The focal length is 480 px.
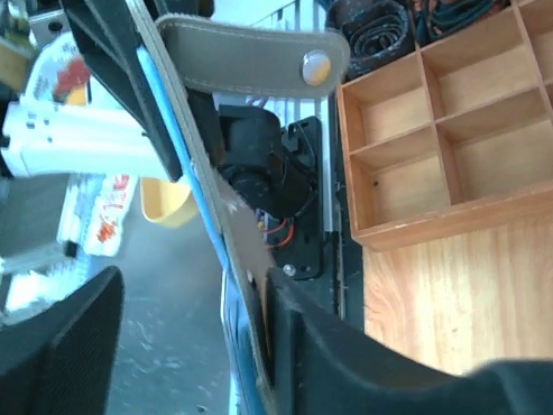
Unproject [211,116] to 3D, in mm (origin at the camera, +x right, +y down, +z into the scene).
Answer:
(-22, -30, 158)

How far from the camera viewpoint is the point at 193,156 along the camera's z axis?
0.12m

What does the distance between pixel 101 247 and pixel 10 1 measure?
390 millimetres

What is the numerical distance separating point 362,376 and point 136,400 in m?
0.62

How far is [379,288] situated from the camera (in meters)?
0.48

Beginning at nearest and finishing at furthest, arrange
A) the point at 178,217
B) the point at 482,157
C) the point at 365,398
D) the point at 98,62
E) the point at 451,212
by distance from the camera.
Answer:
the point at 365,398 < the point at 98,62 < the point at 451,212 < the point at 482,157 < the point at 178,217

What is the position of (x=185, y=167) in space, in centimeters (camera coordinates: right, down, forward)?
(-2.3, -1.0, 12.0)

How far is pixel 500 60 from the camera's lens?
0.48m

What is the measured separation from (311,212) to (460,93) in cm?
18.7

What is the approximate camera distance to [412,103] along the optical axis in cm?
52.4

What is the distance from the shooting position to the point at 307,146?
22.76 inches

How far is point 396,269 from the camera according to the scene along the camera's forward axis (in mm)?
473

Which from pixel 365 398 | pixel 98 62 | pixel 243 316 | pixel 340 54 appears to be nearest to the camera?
pixel 365 398

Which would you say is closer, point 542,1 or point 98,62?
point 98,62

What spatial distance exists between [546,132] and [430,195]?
0.343 feet

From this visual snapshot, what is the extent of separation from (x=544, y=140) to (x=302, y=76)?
0.36m

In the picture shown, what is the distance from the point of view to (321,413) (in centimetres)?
7.5

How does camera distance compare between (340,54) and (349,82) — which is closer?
(340,54)

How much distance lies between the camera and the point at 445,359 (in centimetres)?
42.0

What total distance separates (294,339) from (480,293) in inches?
14.41

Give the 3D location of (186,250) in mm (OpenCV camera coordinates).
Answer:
(-124, 59, 651)

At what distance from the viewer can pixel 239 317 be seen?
12.2cm
